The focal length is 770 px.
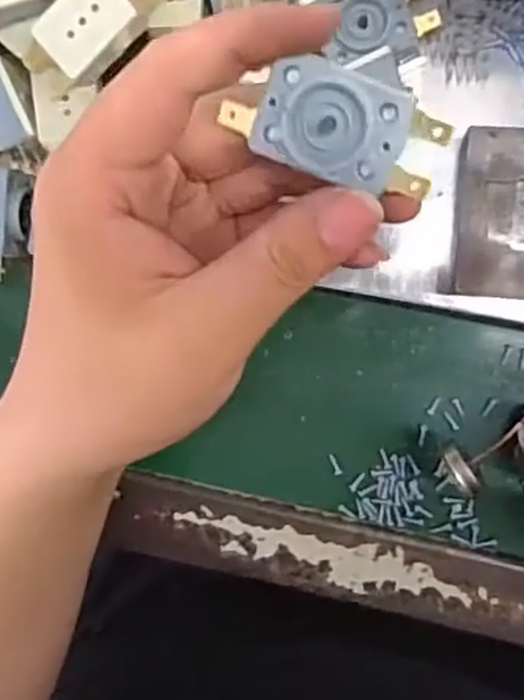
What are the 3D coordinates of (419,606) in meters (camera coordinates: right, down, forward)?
(0.072, 0.117, 0.348)

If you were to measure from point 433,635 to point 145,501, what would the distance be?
15.9 cm

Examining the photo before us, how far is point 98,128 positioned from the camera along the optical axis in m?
0.189

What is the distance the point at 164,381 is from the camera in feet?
0.677

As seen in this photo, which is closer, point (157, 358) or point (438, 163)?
point (157, 358)

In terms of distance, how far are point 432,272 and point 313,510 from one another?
0.122m

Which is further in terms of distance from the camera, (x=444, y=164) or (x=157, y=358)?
(x=444, y=164)

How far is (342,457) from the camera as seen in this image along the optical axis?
13.86 inches

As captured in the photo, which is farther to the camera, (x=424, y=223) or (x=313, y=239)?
(x=424, y=223)

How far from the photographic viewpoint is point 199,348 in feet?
0.672

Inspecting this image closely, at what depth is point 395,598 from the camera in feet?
1.147

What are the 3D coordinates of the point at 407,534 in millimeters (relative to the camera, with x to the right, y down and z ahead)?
(66, 84, 348)

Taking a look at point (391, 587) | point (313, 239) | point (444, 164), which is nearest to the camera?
point (313, 239)

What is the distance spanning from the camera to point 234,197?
0.228 m

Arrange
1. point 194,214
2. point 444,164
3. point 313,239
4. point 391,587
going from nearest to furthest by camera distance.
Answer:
point 313,239 < point 194,214 < point 444,164 < point 391,587

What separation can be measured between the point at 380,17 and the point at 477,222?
9.0 cm

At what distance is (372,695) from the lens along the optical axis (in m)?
0.370

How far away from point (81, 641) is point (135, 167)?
11.97 inches

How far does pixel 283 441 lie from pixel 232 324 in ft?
0.535

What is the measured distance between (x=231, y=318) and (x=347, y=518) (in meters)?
0.179

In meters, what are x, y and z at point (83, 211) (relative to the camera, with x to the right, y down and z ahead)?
(-0.046, -0.036, 0.200)

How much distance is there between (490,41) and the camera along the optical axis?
31.0 cm

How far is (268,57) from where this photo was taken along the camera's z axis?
0.184 m
